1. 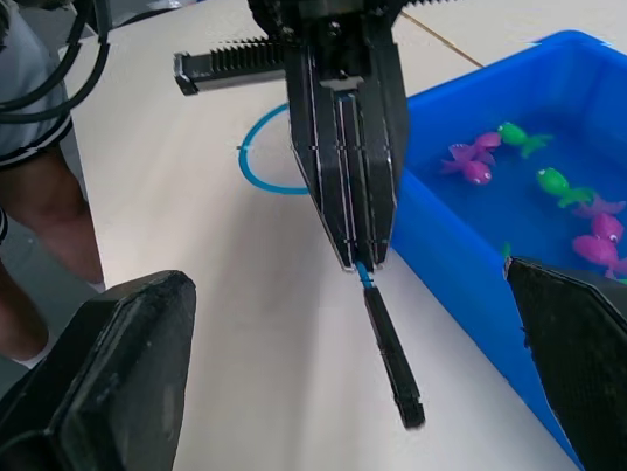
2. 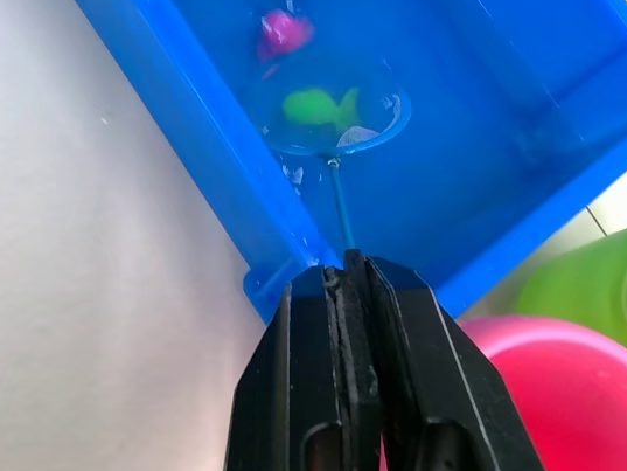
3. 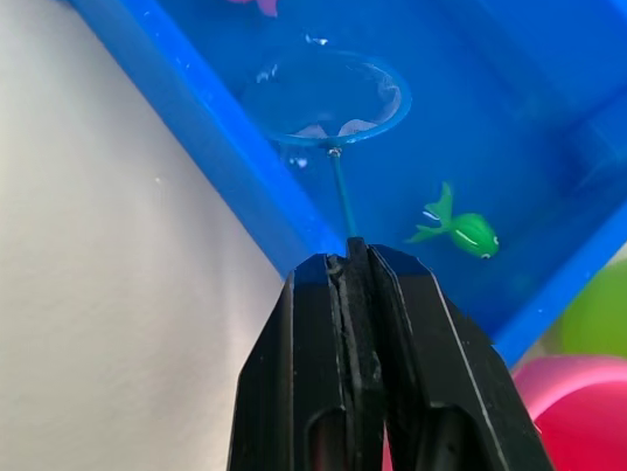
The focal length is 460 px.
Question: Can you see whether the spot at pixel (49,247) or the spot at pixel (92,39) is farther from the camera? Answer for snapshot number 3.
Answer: The spot at pixel (92,39)

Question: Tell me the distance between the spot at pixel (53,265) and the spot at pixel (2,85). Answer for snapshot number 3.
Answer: Roughly 87 millimeters

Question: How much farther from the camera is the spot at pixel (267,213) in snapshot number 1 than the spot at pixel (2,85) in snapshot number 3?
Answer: 151 millimeters

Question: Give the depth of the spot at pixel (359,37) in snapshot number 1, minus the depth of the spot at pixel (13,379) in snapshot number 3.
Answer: -23 millimeters

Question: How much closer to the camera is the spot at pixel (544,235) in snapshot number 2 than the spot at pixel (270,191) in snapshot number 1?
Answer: 213 millimeters

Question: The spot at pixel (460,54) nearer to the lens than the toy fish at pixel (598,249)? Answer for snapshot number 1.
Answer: No

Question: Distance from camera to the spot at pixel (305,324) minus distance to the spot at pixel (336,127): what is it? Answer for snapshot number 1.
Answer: Roughly 143 millimeters

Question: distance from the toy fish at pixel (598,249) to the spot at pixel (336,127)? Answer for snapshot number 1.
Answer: Roughly 193 millimeters

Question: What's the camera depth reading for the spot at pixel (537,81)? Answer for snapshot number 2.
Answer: Roughly 248 millimeters

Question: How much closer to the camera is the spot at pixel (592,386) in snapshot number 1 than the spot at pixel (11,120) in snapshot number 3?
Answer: 130 millimeters

